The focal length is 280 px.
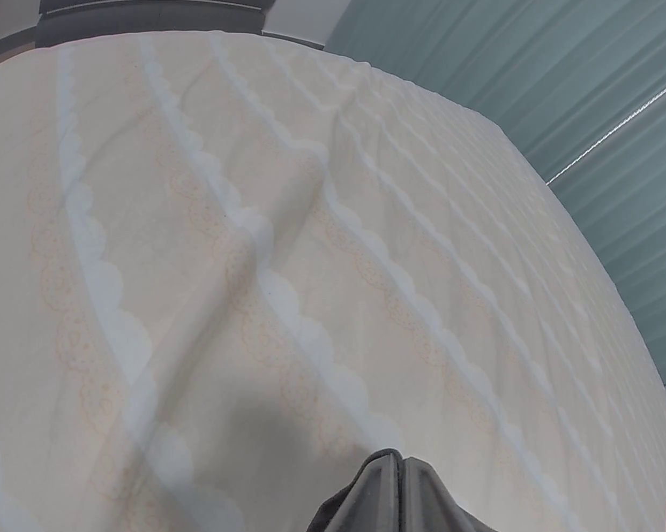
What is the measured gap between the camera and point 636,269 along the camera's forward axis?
2.725 ft

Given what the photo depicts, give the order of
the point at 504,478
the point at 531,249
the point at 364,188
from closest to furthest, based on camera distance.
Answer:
the point at 504,478 → the point at 364,188 → the point at 531,249

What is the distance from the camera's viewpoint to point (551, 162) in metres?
1.067

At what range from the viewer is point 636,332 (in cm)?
59.2

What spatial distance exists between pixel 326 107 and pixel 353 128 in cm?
3.6

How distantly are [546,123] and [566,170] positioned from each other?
251 mm

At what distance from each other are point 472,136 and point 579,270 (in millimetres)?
395

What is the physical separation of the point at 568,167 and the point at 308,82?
1342 mm

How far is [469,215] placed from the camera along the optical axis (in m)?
0.299

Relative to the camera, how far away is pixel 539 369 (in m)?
0.198

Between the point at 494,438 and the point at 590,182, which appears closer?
the point at 494,438

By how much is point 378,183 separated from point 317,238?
0.100 metres

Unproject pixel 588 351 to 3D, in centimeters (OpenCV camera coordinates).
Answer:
(35.3, 10.7, 27.3)

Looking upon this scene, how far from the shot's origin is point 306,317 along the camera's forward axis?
0.455 feet

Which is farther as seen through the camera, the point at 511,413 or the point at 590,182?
the point at 590,182

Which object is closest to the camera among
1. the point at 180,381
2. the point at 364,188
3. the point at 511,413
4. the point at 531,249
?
the point at 180,381

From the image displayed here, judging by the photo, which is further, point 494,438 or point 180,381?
point 494,438

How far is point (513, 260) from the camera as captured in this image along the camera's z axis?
0.956ft

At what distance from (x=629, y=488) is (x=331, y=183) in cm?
52.1

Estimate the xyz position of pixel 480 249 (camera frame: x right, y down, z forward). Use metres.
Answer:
(0.151, -0.022, 0.265)

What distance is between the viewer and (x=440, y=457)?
0.117 m

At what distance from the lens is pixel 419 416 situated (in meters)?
0.129

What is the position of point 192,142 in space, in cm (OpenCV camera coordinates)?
(-9.3, -8.2, 17.6)
